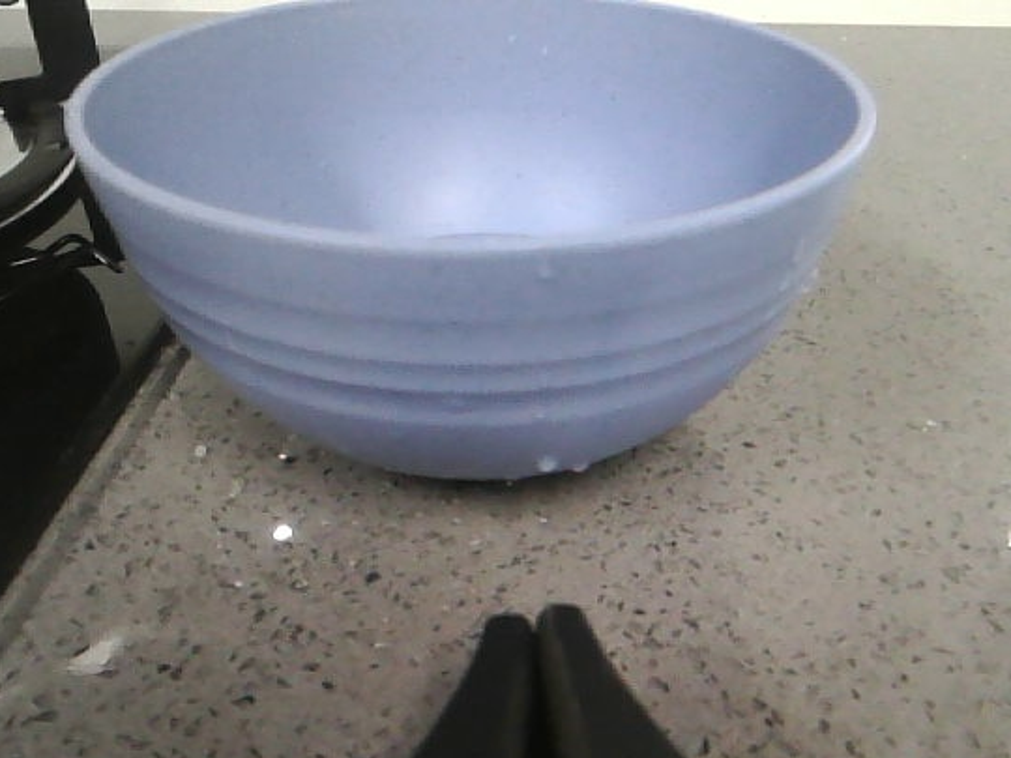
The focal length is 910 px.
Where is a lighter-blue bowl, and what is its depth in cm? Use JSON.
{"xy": [326, 160], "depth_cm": 24.3}
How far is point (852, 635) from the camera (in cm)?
16.6
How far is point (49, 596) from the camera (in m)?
0.17
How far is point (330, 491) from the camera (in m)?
0.19
